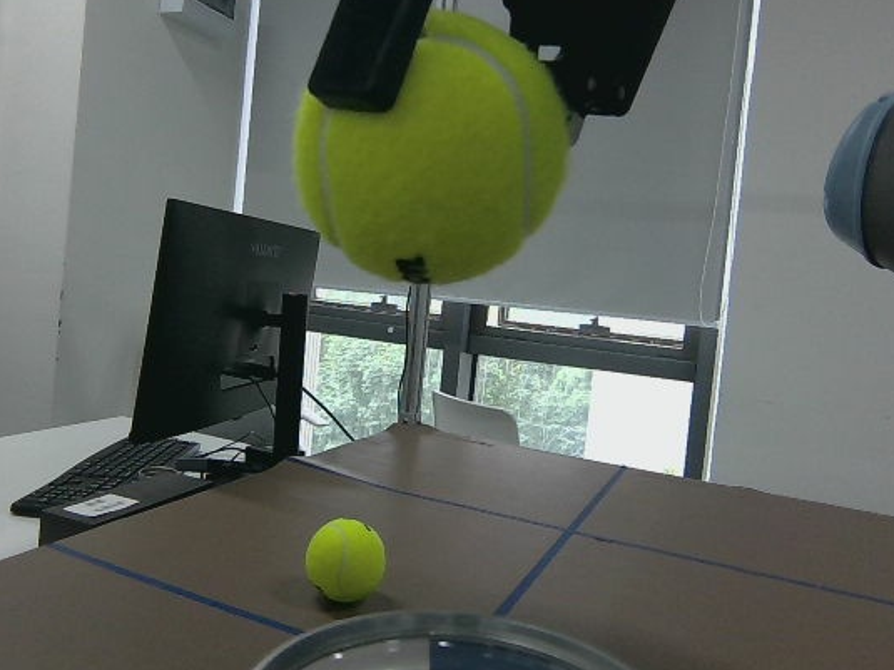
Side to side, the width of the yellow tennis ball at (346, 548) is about 6.8 centimeters.
